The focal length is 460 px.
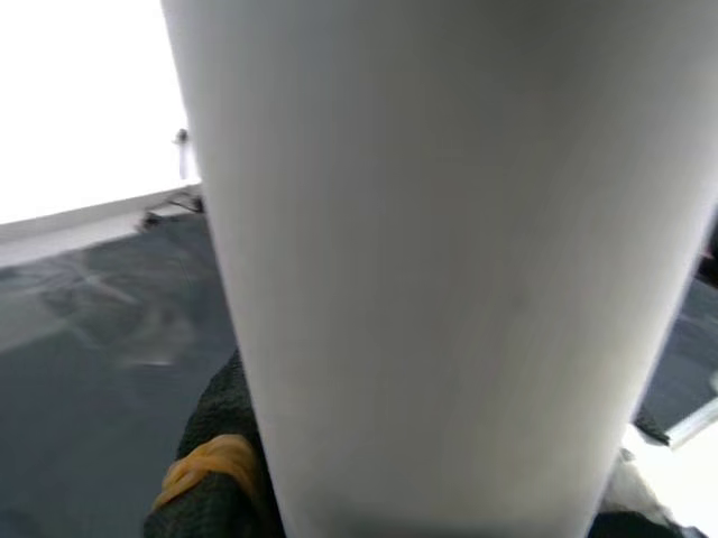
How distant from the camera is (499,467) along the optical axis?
2.37 inches

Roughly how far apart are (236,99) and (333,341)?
0.093 feet

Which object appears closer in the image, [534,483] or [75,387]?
[534,483]

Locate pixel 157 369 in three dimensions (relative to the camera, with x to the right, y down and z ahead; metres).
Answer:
(-0.128, 0.066, 0.285)

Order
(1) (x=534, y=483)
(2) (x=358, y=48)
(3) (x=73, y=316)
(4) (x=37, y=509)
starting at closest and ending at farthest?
(2) (x=358, y=48), (1) (x=534, y=483), (4) (x=37, y=509), (3) (x=73, y=316)

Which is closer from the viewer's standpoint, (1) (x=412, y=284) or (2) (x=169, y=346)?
(1) (x=412, y=284)

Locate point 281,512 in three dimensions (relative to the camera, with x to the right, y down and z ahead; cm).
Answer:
(-1.1, 3.5, 6.4)

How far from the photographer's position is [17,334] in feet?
0.891

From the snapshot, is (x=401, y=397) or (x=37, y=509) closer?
(x=401, y=397)

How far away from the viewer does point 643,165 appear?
4.5 cm

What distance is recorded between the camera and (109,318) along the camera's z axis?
305 mm

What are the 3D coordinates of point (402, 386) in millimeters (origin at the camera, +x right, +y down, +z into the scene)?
(5, 14, 54)

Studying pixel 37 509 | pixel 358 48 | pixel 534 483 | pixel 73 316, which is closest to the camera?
pixel 358 48

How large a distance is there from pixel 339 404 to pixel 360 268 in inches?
0.76

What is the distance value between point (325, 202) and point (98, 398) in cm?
26.7

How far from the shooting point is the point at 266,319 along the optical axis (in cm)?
5.6

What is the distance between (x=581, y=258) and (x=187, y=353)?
0.297m

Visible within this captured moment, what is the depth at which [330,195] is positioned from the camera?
0.151 ft

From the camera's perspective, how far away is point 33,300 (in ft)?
0.971

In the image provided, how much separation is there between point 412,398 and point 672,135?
3.9 centimetres

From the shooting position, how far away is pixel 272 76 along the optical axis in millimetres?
44

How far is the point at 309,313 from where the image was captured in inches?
2.06

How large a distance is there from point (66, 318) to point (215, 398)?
0.280m
